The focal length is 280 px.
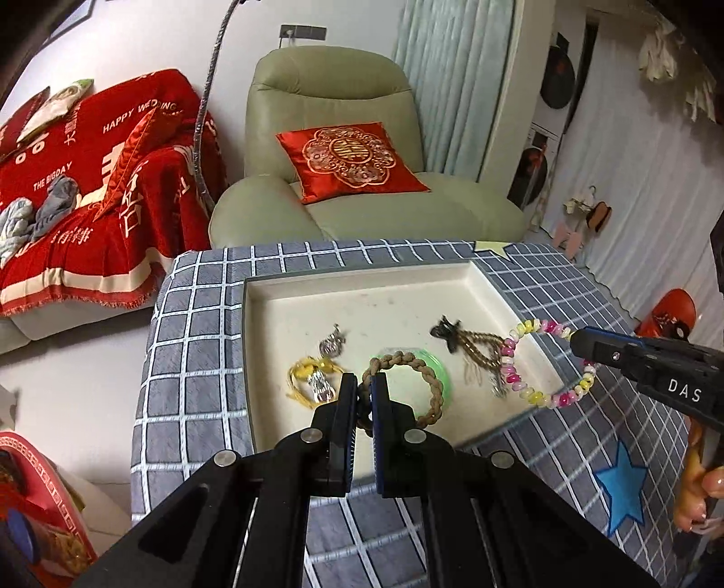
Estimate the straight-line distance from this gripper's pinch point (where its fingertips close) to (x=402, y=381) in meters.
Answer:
0.124

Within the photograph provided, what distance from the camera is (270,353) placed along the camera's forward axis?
0.248m

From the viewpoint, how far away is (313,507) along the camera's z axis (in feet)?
0.528

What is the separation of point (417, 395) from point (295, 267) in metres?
0.226

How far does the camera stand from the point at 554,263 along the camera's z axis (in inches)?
19.06

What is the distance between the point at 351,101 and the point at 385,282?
3.382 ft

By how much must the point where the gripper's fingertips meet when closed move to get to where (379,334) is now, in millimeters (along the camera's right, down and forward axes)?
(15, -10, 154)

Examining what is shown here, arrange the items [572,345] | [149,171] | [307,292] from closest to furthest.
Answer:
1. [572,345]
2. [307,292]
3. [149,171]

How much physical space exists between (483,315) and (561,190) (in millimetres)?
2363

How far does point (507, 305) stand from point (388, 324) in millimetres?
150

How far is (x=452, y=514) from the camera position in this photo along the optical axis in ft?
0.149

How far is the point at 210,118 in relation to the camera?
0.937m

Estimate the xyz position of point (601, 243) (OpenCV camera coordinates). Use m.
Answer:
(1.900, -0.530, 1.598)

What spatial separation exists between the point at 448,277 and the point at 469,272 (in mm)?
33

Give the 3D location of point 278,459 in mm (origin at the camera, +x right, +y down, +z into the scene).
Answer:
(-23, 40, 65)

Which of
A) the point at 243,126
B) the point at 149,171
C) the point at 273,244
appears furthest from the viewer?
the point at 243,126

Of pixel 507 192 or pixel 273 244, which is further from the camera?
pixel 507 192

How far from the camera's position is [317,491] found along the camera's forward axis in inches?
2.53

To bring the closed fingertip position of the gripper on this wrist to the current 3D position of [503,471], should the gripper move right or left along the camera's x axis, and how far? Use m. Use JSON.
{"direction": "right", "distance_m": 0.036}

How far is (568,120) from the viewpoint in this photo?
4.765ft

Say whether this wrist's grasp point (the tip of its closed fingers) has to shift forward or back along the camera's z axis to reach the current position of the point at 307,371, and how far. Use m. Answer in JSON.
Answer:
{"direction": "forward", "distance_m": 0.101}

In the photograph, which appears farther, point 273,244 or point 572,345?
point 273,244

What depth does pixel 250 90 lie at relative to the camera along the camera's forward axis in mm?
798

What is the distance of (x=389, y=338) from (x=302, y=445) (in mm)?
214

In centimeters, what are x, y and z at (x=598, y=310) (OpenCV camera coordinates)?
(44.2, 0.1, 39.3)

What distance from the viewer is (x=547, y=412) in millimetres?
237

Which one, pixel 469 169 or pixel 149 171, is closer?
pixel 149 171
